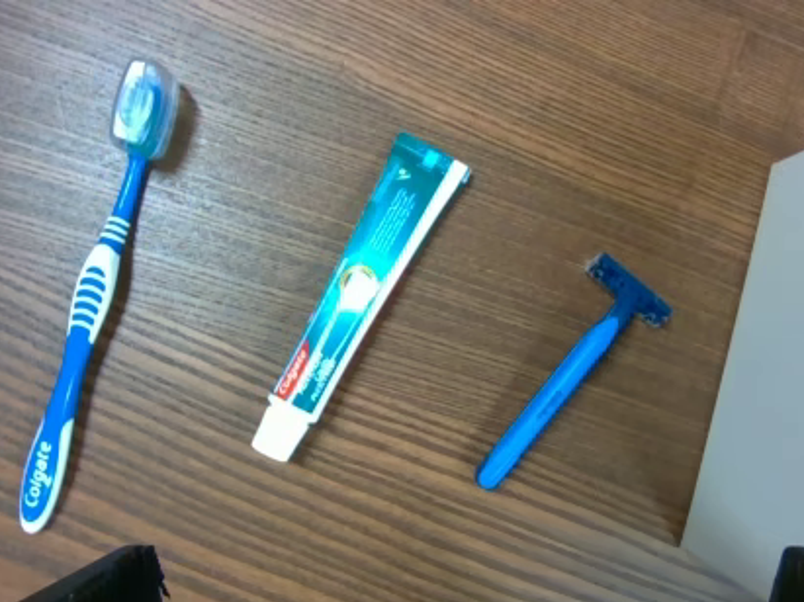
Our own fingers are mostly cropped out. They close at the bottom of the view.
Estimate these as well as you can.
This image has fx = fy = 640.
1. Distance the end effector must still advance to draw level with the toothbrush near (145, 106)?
181 millimeters
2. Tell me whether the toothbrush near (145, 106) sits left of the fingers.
yes
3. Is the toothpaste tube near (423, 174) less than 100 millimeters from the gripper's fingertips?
no
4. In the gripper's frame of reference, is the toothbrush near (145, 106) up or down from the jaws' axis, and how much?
52 millimeters up
